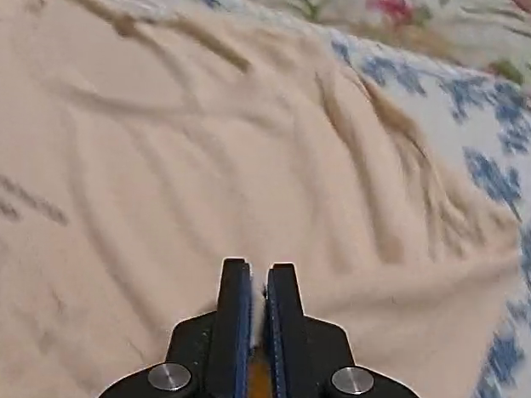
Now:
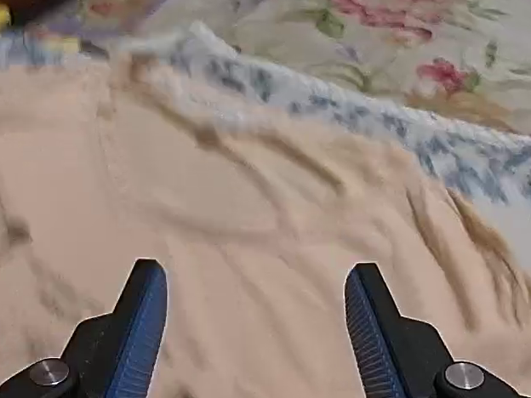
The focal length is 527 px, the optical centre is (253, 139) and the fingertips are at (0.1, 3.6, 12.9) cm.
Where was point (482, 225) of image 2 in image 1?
[393, 108]
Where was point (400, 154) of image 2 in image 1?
[315, 43]
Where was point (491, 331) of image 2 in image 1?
[395, 209]
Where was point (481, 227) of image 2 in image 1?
[391, 110]
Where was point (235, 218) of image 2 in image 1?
[142, 95]
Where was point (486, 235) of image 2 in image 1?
[396, 118]
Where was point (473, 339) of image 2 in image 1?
[375, 216]
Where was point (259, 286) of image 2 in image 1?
[157, 154]
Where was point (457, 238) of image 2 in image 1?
[364, 116]
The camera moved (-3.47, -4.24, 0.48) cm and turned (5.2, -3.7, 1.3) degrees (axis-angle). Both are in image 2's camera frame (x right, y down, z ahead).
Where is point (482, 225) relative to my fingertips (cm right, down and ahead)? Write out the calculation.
Same point in image 1: (393, 108)
Lens distortion: too large to triangulate
Depth by eye ≈ 27.5 cm
Right of the camera ≈ 13.0 cm
Down from the camera ≈ 4.9 cm
Offset = (right, down, depth) - fingertips = (13.0, 4.9, 27.5) - (0.1, 3.6, 12.9) = (12.9, 1.3, 14.6) cm
Is that point where the fingertips would close? no
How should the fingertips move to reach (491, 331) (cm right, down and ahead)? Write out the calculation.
Same point in image 1: (395, 209)
Lens distortion: too large to triangulate
Depth by eye ≈ 22.9 cm
Right of the camera ≈ 11.8 cm
Down from the camera ≈ 9.5 cm
Offset = (right, down, depth) - fingertips = (11.8, 9.5, 22.9) - (0.1, 3.6, 12.9) = (11.7, 5.9, 10.0) cm
Is that point where the fingertips would close? no
